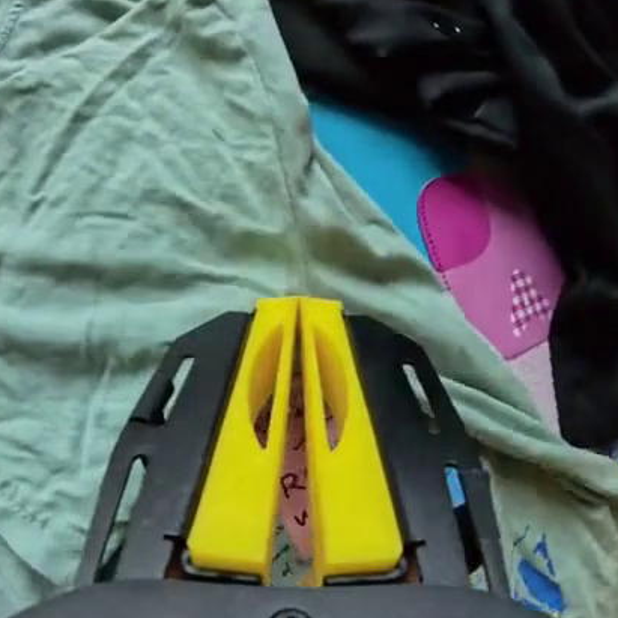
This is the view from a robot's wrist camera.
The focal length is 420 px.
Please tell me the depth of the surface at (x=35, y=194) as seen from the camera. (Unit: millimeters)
157 mm
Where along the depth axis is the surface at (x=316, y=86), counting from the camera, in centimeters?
24.5 cm
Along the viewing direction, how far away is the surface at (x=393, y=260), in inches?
8.5 in
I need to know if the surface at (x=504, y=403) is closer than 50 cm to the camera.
Yes
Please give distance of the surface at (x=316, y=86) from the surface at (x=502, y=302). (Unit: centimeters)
18.6 cm
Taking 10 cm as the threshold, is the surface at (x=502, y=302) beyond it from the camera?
Yes
